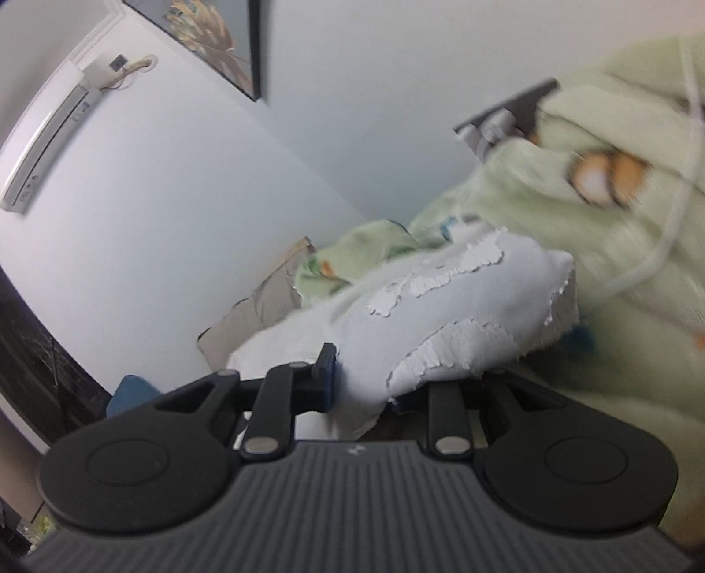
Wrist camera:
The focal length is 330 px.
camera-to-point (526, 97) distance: 34 centimeters.
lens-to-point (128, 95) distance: 113 centimeters.
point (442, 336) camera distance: 9 centimeters.
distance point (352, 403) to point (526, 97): 43 centimeters.
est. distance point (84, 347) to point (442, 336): 183 centimeters.
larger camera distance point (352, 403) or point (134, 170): Point (134, 170).
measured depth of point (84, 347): 120 centimeters.
